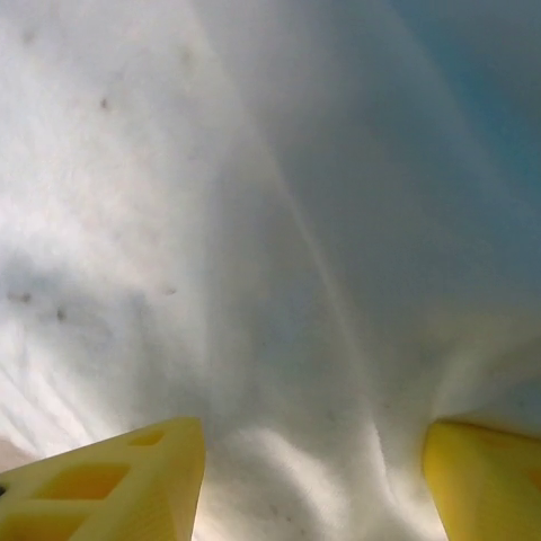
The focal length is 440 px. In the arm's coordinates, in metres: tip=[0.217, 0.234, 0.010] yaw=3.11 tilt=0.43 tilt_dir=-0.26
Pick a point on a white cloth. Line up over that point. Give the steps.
White cloth: at (326, 225)
Spot straight below the gripper: (324, 433)
Offset right in the picture ≈ 0.002 m
Offset up in the picture ≈ 0.046 m
Picture right, in the arm's axes = (cos(yaw), sin(yaw)) = (cos(3.11), sin(3.11)) = (-1.000, 0.032)
Picture up, in the arm's axes = (-sin(yaw), cos(yaw)) = (-0.032, -1.000)
Move = offset right · picture right + offset up · picture up = 0.002 · (-1.000, 0.032) + 0.046 · (-0.032, -1.000) = (-0.003, -0.046) m
New position = tip + move = (0.217, 0.234) + (-0.003, -0.046) = (0.214, 0.188) m
Length of the move = √((-0.003)² + (-0.046)²) = 0.046 m
Lined up before the move (within 0.02 m)? 0.046 ≥ 0.02, so no
